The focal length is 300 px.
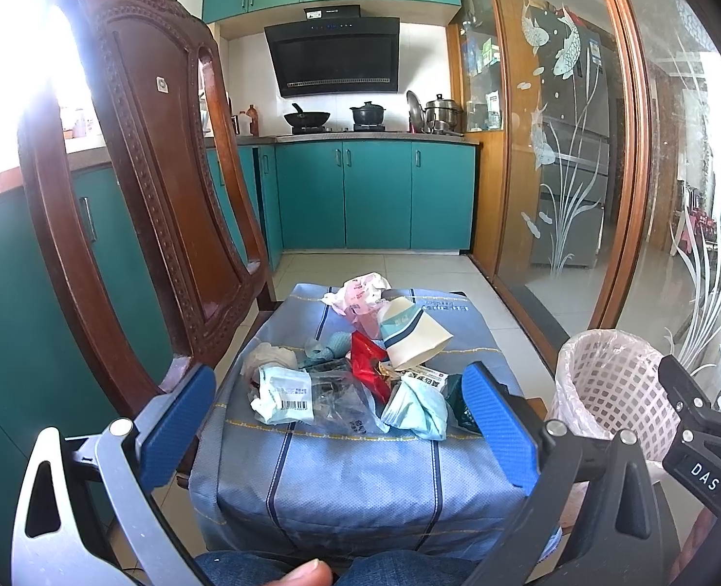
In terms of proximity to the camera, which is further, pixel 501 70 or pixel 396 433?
pixel 501 70

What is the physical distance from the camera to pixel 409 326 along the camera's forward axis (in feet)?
1.26

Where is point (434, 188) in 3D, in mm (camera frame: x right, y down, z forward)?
(466, -641, 1737)

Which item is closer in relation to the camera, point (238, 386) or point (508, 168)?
point (238, 386)

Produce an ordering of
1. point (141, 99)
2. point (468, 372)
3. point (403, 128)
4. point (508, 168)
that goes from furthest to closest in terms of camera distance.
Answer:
point (403, 128), point (508, 168), point (141, 99), point (468, 372)

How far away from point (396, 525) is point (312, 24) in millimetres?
2251

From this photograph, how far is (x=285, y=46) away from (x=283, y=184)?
3.358 ft

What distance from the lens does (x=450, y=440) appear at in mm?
290

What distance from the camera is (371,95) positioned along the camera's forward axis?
1843 millimetres

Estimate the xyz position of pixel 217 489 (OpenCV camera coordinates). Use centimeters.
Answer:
(-14.2, 20.6, 23.4)

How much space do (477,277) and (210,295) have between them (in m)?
1.59

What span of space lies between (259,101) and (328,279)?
5.103 ft

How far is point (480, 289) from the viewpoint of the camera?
1.54 m

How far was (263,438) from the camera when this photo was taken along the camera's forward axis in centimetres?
30.0

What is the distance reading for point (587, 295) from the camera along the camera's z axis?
2.510 feet

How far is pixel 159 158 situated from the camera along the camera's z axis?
0.818 feet

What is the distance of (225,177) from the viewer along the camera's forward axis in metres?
0.44

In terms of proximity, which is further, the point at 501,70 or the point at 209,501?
the point at 501,70

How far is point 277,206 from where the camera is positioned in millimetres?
1760

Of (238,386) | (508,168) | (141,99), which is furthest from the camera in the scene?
(508,168)

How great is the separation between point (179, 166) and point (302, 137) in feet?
4.99

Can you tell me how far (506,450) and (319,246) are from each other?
1.91 m

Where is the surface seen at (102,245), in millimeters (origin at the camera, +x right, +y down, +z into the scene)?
(-539, -96, 451)
